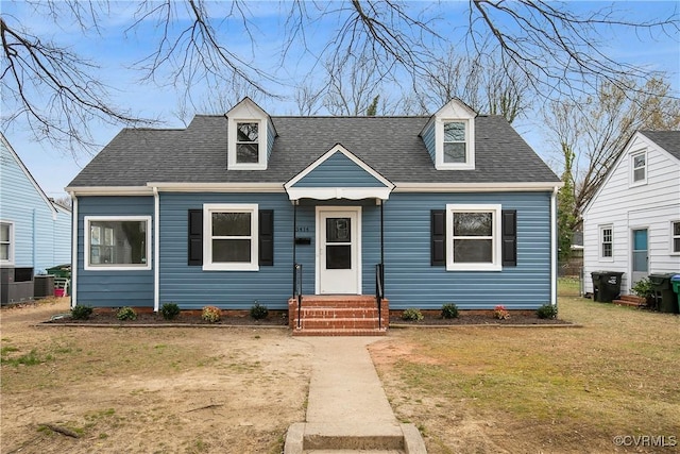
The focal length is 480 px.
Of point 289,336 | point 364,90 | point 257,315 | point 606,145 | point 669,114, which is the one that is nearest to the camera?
point 669,114

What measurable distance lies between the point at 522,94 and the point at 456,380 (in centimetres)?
382

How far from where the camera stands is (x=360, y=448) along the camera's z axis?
4.14 meters

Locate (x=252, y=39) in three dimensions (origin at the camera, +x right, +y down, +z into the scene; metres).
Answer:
(-0.72, -1.54, 3.90)

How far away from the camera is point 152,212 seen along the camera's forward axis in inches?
483

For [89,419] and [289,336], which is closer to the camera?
[89,419]

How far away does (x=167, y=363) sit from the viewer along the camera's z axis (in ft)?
23.7

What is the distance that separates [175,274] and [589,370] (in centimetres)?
915

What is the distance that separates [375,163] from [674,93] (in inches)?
372

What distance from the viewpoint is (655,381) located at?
20.5 ft

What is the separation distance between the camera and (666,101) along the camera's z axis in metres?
3.73

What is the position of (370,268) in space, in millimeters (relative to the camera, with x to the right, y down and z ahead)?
(758, 1037, 11891)

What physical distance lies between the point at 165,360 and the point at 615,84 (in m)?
6.88

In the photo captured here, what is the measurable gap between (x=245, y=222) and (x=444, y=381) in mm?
7264

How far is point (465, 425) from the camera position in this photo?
4543 millimetres

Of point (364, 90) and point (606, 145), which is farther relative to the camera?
point (606, 145)

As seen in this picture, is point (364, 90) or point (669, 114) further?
point (364, 90)

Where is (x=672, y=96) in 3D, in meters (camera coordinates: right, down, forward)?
(2.35, -0.92, 3.36)

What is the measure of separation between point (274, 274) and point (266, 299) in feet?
2.10

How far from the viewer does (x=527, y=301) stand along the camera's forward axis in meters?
11.9

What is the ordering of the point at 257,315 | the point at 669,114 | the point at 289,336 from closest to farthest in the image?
the point at 669,114
the point at 289,336
the point at 257,315

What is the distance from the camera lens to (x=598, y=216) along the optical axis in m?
18.4

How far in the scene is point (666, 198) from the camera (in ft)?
47.4
